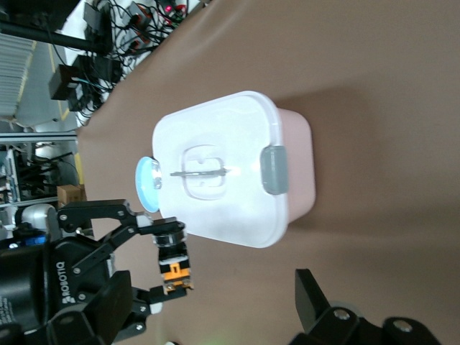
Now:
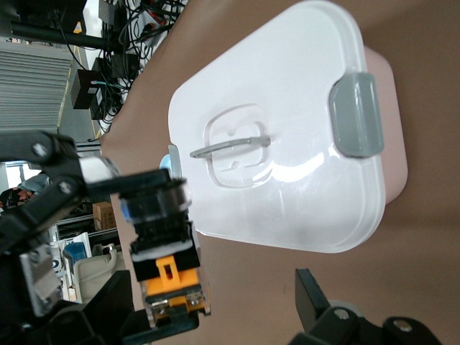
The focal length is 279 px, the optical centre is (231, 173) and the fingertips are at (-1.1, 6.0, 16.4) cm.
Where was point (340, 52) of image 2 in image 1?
[267, 131]
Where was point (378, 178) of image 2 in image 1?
[284, 206]
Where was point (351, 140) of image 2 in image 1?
[269, 184]
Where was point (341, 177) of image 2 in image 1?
[264, 203]
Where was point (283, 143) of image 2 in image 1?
[233, 176]
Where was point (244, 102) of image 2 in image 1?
[210, 143]
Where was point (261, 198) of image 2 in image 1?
[218, 209]
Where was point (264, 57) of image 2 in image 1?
[224, 119]
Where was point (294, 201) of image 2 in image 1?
[238, 214]
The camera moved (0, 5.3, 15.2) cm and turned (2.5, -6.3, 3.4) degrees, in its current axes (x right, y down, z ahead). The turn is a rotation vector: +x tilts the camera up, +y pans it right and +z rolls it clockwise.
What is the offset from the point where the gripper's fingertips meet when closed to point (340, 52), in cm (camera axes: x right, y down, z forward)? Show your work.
Match in image 1: (267, 131)
Lens distortion: small
With the camera's turn undone = (267, 131) rotated by (-2.5, 6.3, -3.4) degrees = (296, 140)
Shift in y = 140 − 52 = 88 px
Pixels from centre = 140 − 173 = -33 px
Depth = (focal length × move down − pixels from centre × move ahead) ÷ shift = (279 × 5.3 − (-33) × 15.2) ÷ 88 = (1478.7 − (-501.6)) ÷ 88 = 1980.3 ÷ 88 = 22.5 cm
Right of the camera = (x − centre x) × depth ÷ focal length = (340 − 231) × 22.5 ÷ 279 = 8.8 cm
Down from the camera = (y − centre y) × depth ÷ focal length = (52 − 173) × 22.5 ÷ 279 = -9.8 cm
From the fingertips = (right, down, depth) − fingertips = (8.8, -9.8, 22.5) − (-1.1, 6.0, 16.4) = (9.9, -15.8, 6.1) cm
Between the fingers? no
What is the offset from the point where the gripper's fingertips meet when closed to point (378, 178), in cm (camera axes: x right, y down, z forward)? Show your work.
Match in image 1: (284, 206)
Lens distortion: small
With the camera's turn undone = (284, 206) rotated by (-2.5, 6.3, -3.4) degrees = (319, 215)
Shift in x = 319 − 378 = -59 px
Pixels from centre = 319 − 231 = 88 px
Depth = (focal length × move right − pixels from centre × move ahead) ÷ shift = (279 × 0 − 88 × 15.2) ÷ (-59) = (0 − 1337.6) ÷ (-59) = -1337.6 ÷ (-59) = 22.7 cm
Right of the camera = (x − centre x) × depth ÷ focal length = (378 − 231) × 22.7 ÷ 279 = 12.0 cm
Down from the camera = (y − centre y) × depth ÷ focal length = (178 − 173) × 22.7 ÷ 279 = 0.4 cm
From the fingertips = (right, down, depth) − fingertips = (12.0, 0.4, 22.7) − (-1.1, 6.0, 16.4) = (13.1, -5.6, 6.3) cm
Between the fingers? no
